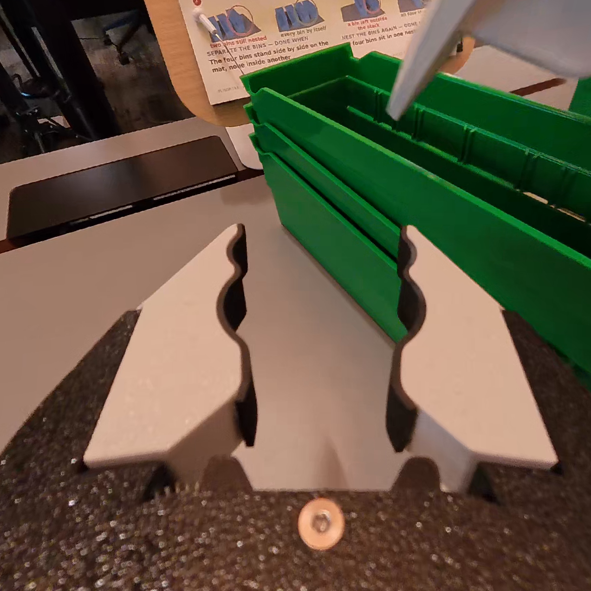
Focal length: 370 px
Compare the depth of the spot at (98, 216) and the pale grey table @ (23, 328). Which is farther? That's the spot at (98, 216).
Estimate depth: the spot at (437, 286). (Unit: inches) Around 3.9 in.
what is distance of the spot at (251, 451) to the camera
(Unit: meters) Estimated at 0.269 m.
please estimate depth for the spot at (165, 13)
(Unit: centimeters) 31.0 cm, roughly.
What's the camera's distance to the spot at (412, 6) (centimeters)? Depth: 35.4 cm.
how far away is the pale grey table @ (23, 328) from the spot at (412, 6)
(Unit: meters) roughly 0.480 m
